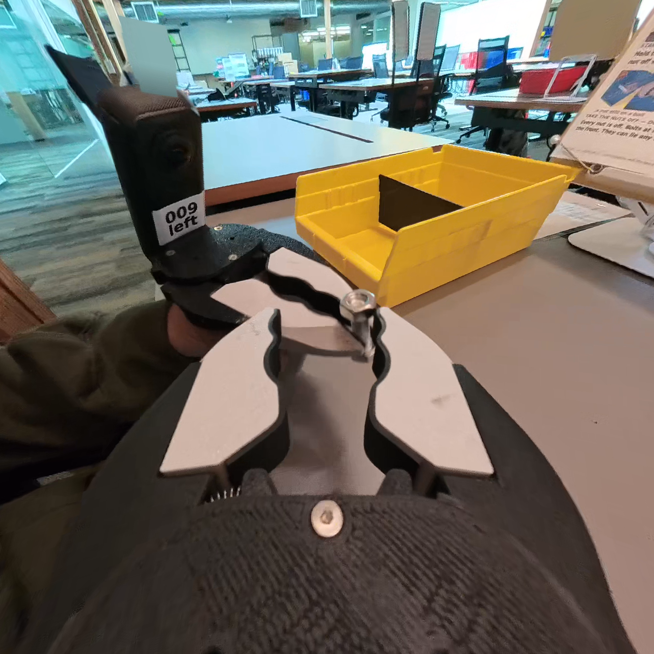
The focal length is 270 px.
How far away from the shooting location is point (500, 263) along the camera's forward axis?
1.232ft

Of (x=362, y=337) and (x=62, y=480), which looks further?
(x=62, y=480)

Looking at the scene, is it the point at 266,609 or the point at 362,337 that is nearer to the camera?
the point at 266,609

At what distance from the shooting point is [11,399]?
0.197m

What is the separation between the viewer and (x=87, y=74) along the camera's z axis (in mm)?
822

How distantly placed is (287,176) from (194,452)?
64.6 cm

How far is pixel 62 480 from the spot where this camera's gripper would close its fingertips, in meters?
0.250

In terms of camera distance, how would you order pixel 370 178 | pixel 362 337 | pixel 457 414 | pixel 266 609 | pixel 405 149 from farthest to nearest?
pixel 405 149 > pixel 370 178 > pixel 362 337 > pixel 457 414 > pixel 266 609

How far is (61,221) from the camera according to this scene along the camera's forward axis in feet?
8.673

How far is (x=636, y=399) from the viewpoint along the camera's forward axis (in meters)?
0.222

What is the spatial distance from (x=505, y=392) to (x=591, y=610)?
22.0 cm

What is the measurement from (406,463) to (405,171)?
48.8 cm

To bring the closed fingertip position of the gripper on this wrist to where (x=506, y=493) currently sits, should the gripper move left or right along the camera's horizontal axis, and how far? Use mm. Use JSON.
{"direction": "right", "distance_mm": 38}

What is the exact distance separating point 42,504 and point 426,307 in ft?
1.207

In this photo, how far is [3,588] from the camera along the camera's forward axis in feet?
0.456

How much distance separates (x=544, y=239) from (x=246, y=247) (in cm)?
45.5

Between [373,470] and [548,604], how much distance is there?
0.166 meters

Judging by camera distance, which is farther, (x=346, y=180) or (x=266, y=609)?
(x=346, y=180)

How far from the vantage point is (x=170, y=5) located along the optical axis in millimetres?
4562

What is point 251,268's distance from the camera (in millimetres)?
193

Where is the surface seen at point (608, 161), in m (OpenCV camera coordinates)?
(0.313, -0.184, 0.305)

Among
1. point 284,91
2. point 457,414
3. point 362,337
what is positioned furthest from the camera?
point 284,91

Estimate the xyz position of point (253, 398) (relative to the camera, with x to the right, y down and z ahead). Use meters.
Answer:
(-0.021, 0.021, 0.079)

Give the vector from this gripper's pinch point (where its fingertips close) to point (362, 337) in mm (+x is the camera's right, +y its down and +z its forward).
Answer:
(19, 14, 3)

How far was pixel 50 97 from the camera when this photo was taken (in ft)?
13.462

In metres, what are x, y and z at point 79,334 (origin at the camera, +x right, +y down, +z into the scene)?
(-0.189, 0.006, 0.209)

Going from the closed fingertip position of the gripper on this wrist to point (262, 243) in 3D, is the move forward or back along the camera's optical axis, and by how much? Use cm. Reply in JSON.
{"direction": "forward", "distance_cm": 5.1}
